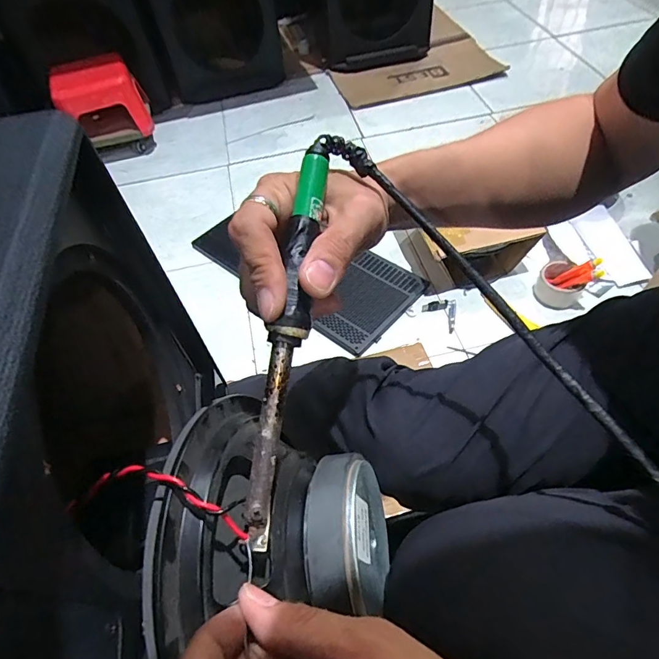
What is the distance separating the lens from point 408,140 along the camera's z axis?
1.42 metres

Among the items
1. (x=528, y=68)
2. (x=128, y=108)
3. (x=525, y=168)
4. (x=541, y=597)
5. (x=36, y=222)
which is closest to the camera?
(x=36, y=222)

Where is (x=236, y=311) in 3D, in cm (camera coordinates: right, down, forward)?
(-21.0, -3.8, 100.1)

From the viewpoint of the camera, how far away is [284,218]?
0.808ft

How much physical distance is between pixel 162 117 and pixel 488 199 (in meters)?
1.48

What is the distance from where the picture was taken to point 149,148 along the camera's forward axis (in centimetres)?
141.8

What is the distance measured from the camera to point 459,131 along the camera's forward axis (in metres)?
1.41

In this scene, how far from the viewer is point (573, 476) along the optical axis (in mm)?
307

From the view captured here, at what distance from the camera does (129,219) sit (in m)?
0.30

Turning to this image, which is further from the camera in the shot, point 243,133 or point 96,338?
point 243,133

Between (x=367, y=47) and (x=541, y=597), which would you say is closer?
(x=541, y=597)

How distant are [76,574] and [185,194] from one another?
1235 millimetres

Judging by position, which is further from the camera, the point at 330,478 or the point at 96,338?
the point at 96,338

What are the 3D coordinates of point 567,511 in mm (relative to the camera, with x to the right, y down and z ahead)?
(141, 108, 251)

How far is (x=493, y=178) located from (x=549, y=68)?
154.4cm

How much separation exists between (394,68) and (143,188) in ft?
3.35

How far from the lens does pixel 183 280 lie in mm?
1027

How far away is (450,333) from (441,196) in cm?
57.3

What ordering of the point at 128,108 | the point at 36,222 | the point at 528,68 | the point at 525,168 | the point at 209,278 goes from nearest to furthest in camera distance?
the point at 36,222 < the point at 525,168 < the point at 209,278 < the point at 128,108 < the point at 528,68

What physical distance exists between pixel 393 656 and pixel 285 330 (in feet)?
0.49

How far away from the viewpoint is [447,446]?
0.30 metres

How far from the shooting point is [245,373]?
3.155ft

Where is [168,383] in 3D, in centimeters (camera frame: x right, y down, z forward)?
(-13.9, 4.8, 37.6)
